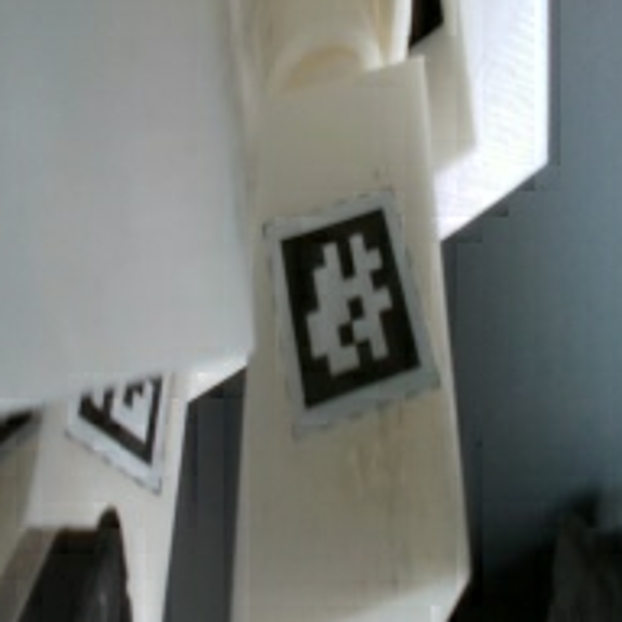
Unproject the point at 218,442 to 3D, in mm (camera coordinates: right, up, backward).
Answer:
(-47, -37, -260)

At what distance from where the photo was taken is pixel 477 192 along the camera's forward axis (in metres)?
0.149

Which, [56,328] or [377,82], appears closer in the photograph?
[56,328]

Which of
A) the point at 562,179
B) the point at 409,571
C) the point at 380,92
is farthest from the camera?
the point at 562,179

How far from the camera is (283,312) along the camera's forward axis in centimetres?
8.8

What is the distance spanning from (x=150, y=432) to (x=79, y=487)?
19 mm

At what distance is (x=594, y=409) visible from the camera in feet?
1.030

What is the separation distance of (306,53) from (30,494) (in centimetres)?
7.7

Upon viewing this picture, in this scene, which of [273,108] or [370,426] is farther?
[273,108]

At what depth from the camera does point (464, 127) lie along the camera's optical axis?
0.141 m

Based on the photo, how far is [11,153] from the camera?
0.044 metres

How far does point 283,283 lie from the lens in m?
0.090

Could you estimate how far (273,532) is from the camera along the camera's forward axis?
76mm

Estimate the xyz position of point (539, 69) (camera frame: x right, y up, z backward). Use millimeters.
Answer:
(57, 34, -127)

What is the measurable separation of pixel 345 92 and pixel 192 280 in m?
0.062

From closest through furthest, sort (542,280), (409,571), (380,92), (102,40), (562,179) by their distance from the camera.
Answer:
(102,40), (409,571), (380,92), (562,179), (542,280)

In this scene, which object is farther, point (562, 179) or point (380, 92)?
point (562, 179)

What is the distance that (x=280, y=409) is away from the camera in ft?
0.269

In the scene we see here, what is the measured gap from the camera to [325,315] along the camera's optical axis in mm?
87

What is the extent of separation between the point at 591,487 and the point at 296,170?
0.361 m

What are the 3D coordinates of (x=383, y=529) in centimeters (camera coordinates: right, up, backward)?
(1.1, -1.8, -7.5)
